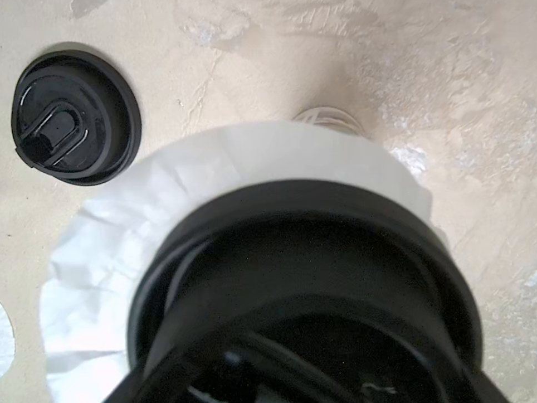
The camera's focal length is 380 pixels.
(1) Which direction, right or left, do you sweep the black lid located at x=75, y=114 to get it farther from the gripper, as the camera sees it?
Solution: left
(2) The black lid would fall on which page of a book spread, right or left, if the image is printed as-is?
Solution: left
